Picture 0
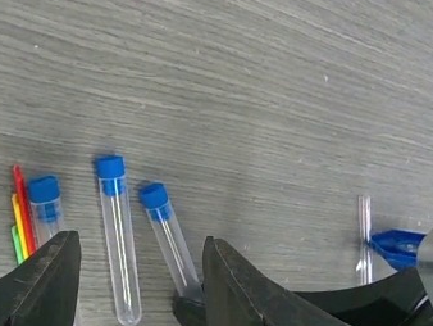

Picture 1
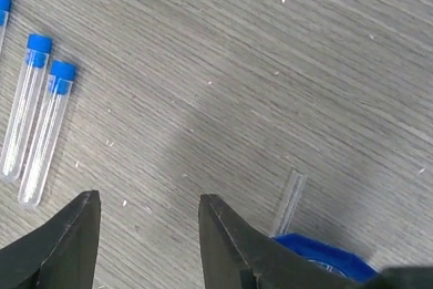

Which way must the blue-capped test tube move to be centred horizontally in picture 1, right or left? Right
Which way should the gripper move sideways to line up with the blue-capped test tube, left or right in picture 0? Left
